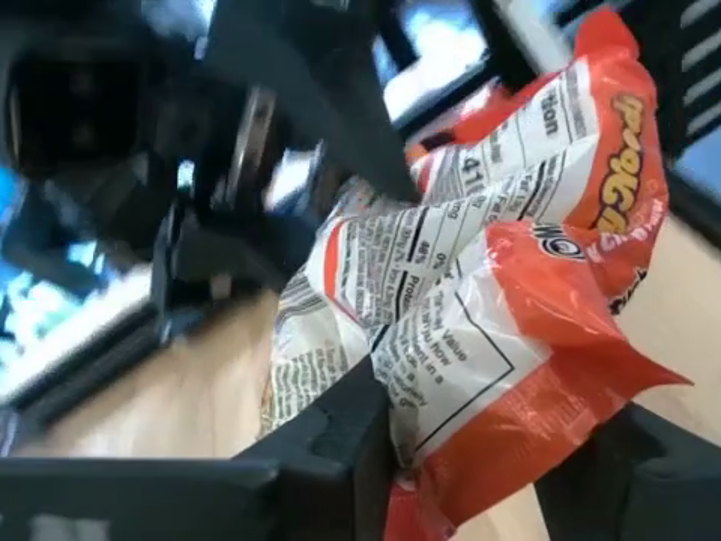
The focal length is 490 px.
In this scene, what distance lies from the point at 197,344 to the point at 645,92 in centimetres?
47.8

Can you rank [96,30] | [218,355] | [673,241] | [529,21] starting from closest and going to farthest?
[96,30] → [673,241] → [529,21] → [218,355]

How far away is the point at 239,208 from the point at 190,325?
321 mm

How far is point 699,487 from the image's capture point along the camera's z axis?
4.4cm

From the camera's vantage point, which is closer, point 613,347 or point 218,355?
point 613,347

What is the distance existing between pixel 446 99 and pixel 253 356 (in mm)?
305

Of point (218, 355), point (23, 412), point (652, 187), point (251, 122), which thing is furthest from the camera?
point (23, 412)

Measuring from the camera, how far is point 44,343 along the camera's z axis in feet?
2.15

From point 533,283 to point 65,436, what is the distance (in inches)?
23.74

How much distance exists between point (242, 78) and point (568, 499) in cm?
15.1

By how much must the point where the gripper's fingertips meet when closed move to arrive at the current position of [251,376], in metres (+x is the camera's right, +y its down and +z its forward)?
(-0.114, 0.071, 0.323)

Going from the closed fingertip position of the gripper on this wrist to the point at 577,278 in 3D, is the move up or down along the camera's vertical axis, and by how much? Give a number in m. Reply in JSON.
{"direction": "up", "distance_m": 0.019}

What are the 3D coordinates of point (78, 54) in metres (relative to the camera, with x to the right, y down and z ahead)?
(-0.087, -0.067, 0.160)

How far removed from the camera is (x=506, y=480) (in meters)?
0.07

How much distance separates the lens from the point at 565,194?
3.42 inches

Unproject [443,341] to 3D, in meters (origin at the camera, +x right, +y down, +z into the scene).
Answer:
(0.013, 0.011, 0.075)

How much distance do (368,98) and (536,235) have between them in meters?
0.10

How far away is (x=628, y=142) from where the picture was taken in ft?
0.29

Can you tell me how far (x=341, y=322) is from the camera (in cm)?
11.1

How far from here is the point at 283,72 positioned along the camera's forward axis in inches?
6.08

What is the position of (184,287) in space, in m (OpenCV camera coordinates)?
(-0.078, 0.008, 0.225)

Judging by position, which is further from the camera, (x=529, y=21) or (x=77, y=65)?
(x=529, y=21)

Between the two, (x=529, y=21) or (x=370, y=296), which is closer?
(x=370, y=296)

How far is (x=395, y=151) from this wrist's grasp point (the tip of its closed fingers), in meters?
0.07

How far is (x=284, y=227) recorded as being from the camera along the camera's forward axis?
0.667 ft

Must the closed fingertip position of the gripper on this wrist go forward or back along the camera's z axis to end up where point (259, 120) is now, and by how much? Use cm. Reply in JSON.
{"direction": "forward", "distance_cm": 8.8}

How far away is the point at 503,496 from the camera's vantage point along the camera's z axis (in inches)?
2.89
